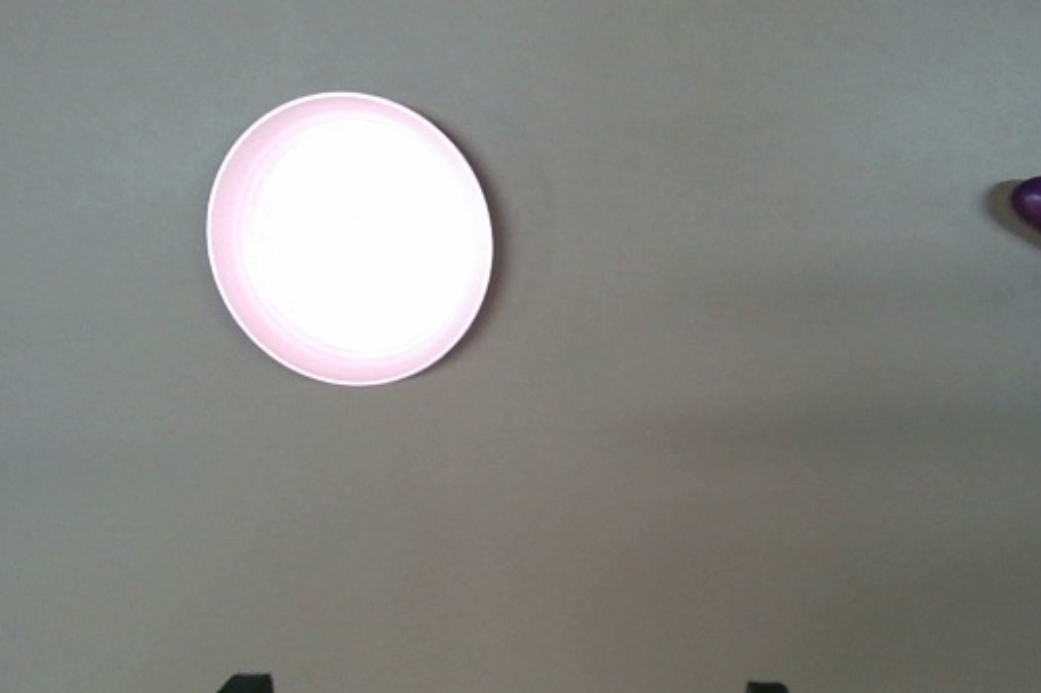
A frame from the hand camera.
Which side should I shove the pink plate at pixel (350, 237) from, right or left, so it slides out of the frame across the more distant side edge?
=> left
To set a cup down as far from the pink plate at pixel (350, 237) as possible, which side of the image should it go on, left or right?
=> right
